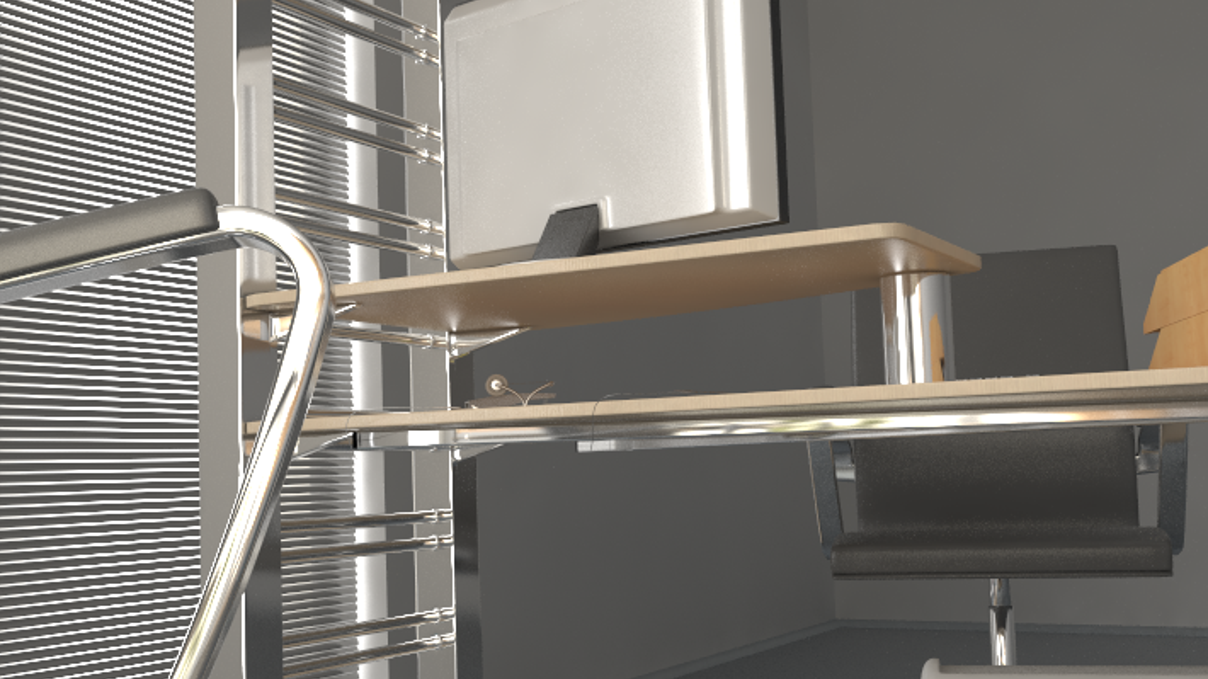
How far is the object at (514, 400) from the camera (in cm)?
221.9
